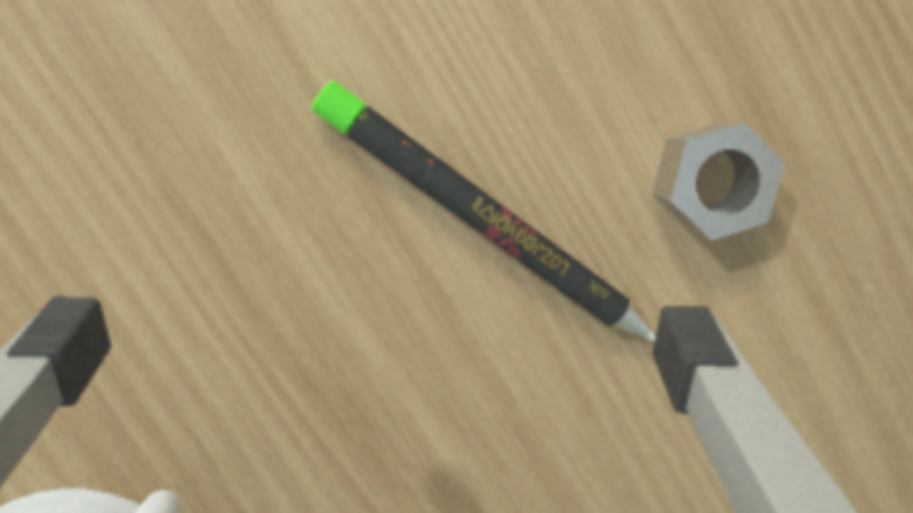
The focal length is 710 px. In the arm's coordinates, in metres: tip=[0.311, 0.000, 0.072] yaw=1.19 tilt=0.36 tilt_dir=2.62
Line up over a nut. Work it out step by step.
Nut: pixel (744, 188)
Going straight down, the gripper lands at: (391, 233)
Offset right in the picture ~ 0.112 m
Offset up in the picture ~ 0.016 m
Picture right, in the arm's axes = (cos(yaw), sin(yaw)) = (cos(1.19), sin(1.19)) = (0.372, 0.928)
Picture up, in the arm's axes = (-sin(yaw), cos(yaw)) = (-0.928, 0.372)
Move = offset right * picture right + offset up * picture up = 0.112 * (0.372, 0.928) + 0.016 * (-0.928, 0.372) = (0.027, 0.110) m
Goal = tip + move = (0.311, 0.000) + (0.027, 0.110) = (0.338, 0.110) m
Length of the move = sqrt(0.027**2 + 0.110**2) = 0.113 m
Lined up to begin with (within 0.02 m)? 0.113 >= 0.02, so no
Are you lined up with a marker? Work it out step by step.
Marker: pixel (476, 208)
Going straight down, the gripper lands at: (391, 233)
Offset right in the picture ~ 0.026 m
Offset up in the picture ~ 0.009 m
Picture right, in the arm's axes = (cos(yaw), sin(yaw)) = (cos(1.19), sin(1.19)) = (0.372, 0.928)
Picture up, in the arm's axes = (-sin(yaw), cos(yaw)) = (-0.928, 0.372)
Move = offset right * picture right + offset up * picture up = 0.026 * (0.372, 0.928) + 0.009 * (-0.928, 0.372) = (0.001, 0.027) m
Goal = tip + move = (0.311, 0.000) + (0.001, 0.027) = (0.312, 0.027) m
Length of the move = sqrt(0.001**2 + 0.027**2) = 0.027 m
Lined up (within 0.02 m)? 0.027 >= 0.02, so no
